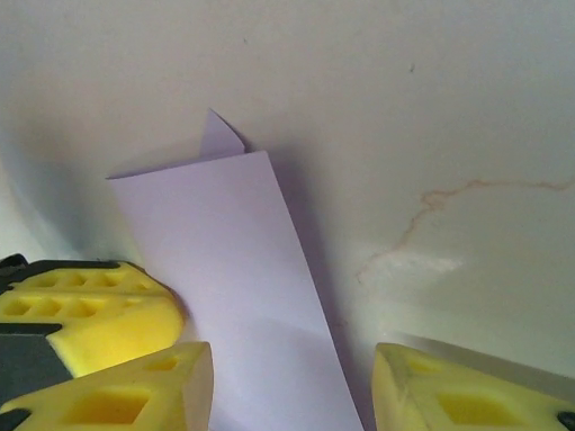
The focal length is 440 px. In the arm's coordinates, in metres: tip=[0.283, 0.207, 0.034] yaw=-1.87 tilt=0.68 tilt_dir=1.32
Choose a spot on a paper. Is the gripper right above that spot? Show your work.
Paper: at (210, 222)
Where the gripper would land: (349, 308)
Error right in the picture: about -0.050 m
Error up in the picture: about 0.006 m
Picture right, in the arm's axes = (cos(yaw), sin(yaw)) = (cos(-1.87), sin(-1.87)) = (-0.295, -0.956)
Picture up, in the arm's axes = (-sin(yaw), cos(yaw)) = (0.956, -0.295)
Move = error right * picture right + error up * picture up = -0.050 * (-0.295, -0.956) + 0.006 * (0.956, -0.295) = (0.020, 0.046) m
Goal = tip + move = (0.283, 0.207) + (0.020, 0.046) = (0.303, 0.253) m
Length of the move = sqrt(0.020^2 + 0.046^2) = 0.050 m
Lined up (within 0.02 m)? 0.050 >= 0.02, so no
